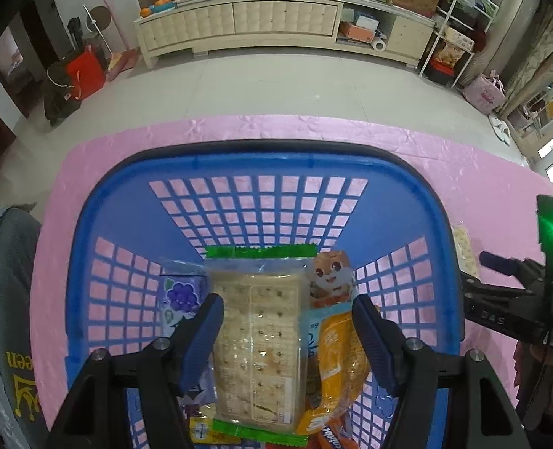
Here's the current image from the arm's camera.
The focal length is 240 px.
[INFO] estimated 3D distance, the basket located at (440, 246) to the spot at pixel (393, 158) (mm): 47
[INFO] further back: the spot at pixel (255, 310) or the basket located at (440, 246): spot at pixel (255, 310)
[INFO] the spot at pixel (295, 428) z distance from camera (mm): 105
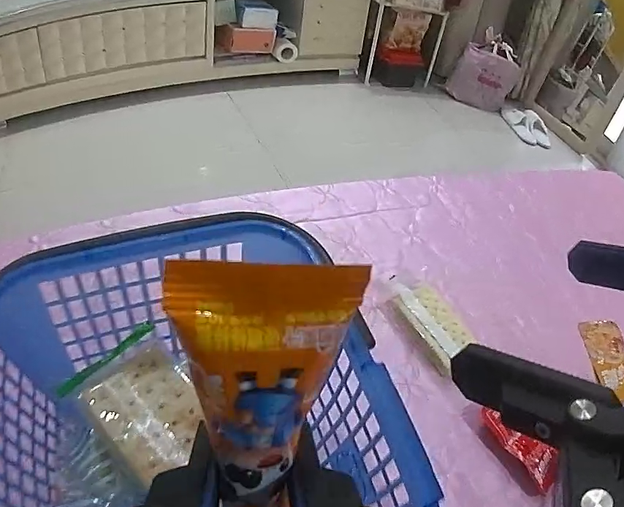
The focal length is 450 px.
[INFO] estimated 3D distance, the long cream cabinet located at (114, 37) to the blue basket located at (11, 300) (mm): 1305
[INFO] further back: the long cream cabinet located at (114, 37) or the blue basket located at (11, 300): long cream cabinet
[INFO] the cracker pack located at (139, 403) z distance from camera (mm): 204
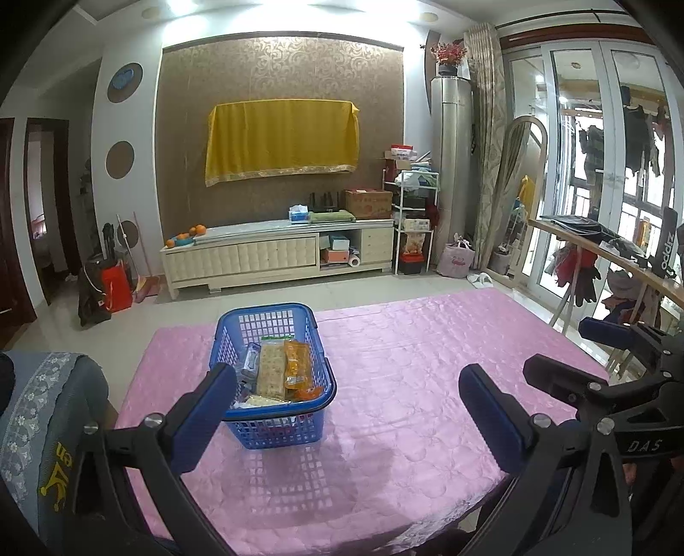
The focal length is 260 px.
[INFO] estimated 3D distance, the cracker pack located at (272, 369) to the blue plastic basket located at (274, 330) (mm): 102
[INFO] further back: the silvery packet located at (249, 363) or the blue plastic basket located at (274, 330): blue plastic basket
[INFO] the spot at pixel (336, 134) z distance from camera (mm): 1731
